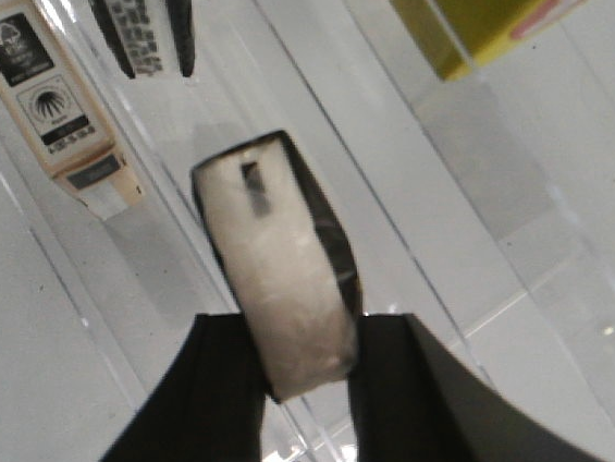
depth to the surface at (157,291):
0.252 m
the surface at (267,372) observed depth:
0.100 m
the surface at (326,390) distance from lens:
0.262 m
